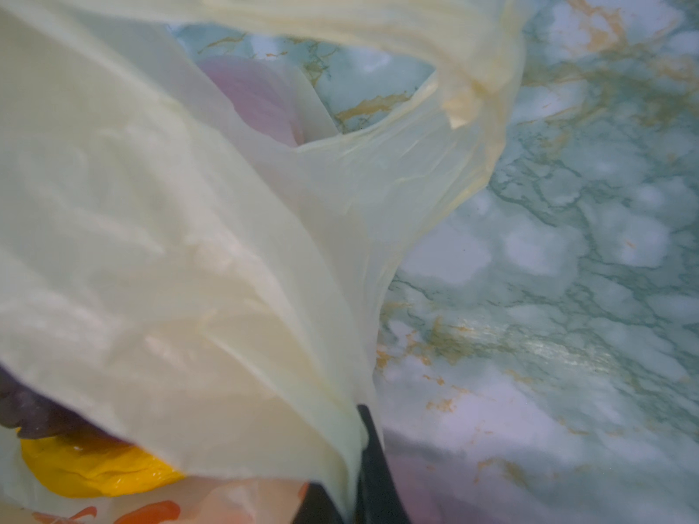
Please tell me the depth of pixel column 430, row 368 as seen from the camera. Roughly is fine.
It's about 0.15 meters away.
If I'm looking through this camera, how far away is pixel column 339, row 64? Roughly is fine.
Somewhere near 0.17 meters.
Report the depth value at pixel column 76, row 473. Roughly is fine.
Approximately 0.13 meters.
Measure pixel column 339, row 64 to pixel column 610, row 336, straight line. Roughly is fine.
It comes to 0.19 meters.
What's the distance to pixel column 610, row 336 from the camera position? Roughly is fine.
Approximately 0.13 meters.
